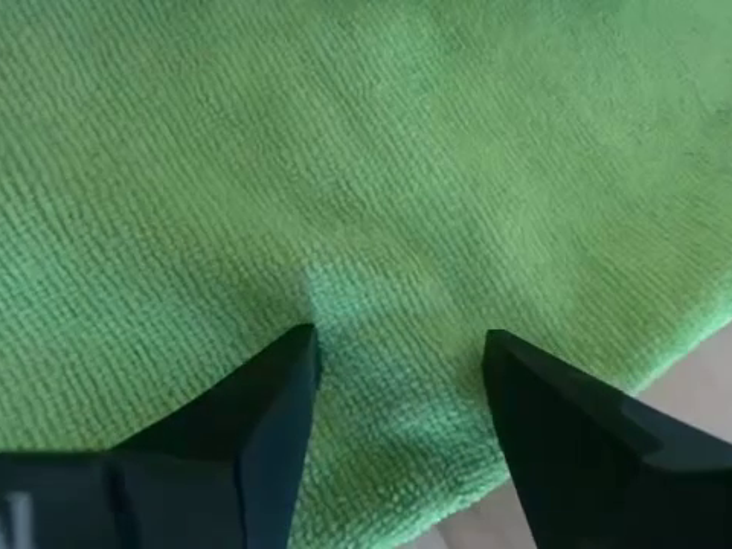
what's the real distance the small dent located at (x=328, y=302) to the point at (x=305, y=40)
In cm, please. Just the number.
=> 7
Give the depth of the point at (x=305, y=40) relative to the camera. In cm, please. Just the number.
=> 12
Based on this photo, what's the distance between the point at (x=278, y=401) and the point at (x=615, y=26)? In cm, please. Just the number.
=> 14
The point at (x=278, y=401) nearer to the lens than the point at (x=383, y=325)? Answer yes or no.
=> yes
am i right that the point at (x=615, y=26) is further from camera than the point at (x=363, y=255)
Answer yes or no.
=> yes
What depth would a depth sensor at the camera report for the point at (x=317, y=134)? In cm, please. Just the number.
=> 12
